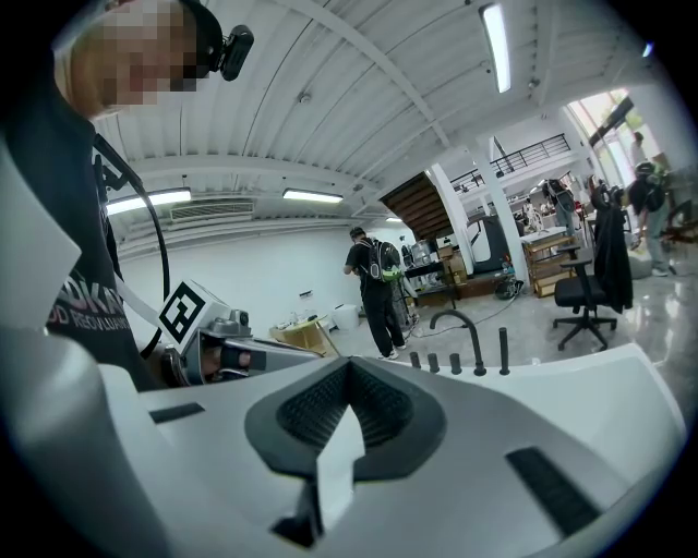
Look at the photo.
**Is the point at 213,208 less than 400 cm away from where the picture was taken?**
yes

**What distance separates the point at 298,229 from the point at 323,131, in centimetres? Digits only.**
211

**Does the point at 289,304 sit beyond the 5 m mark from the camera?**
no

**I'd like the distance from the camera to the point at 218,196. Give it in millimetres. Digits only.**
1659

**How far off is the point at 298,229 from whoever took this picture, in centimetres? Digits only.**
334

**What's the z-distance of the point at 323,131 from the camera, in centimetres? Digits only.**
151

